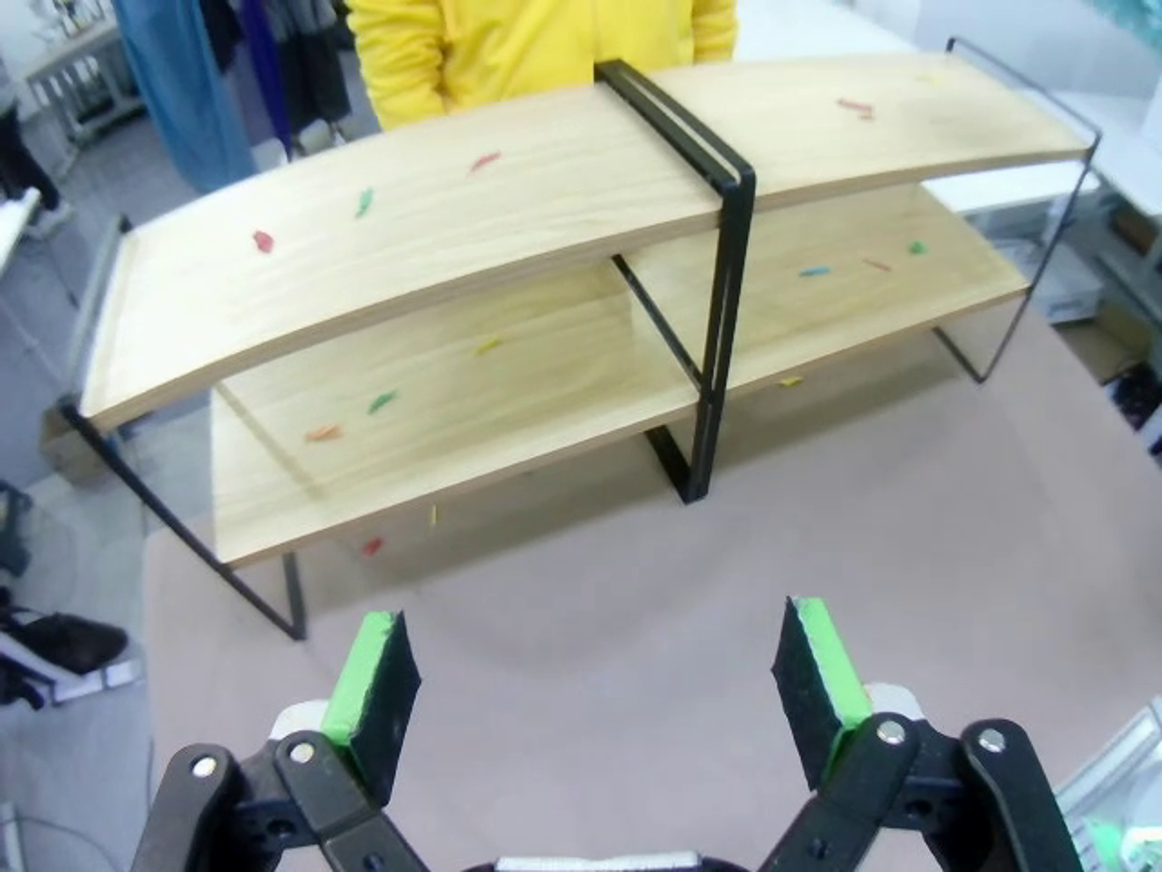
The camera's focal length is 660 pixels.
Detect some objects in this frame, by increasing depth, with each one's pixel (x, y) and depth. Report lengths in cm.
1. cardboard box: [1115, 340]; 170.3 cm
2. cardboard box: [60, 445]; 174.6 cm

